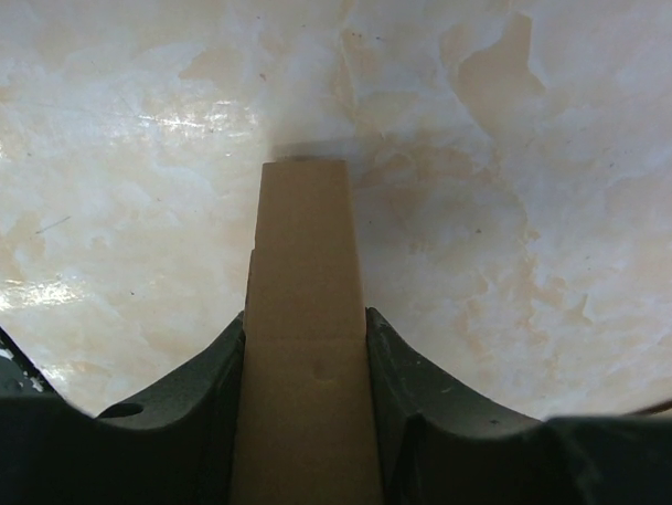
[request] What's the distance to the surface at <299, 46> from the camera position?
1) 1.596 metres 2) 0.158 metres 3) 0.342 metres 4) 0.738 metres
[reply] 2) 0.158 metres
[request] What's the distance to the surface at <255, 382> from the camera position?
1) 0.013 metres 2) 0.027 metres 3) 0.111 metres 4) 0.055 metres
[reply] 3) 0.111 metres
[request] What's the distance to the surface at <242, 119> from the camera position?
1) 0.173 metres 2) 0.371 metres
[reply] 1) 0.173 metres
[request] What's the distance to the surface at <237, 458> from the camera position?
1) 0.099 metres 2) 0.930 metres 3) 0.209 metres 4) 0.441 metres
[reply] 1) 0.099 metres
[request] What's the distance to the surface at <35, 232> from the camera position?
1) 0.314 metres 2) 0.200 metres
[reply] 2) 0.200 metres
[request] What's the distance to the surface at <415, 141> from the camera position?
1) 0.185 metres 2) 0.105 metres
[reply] 1) 0.185 metres
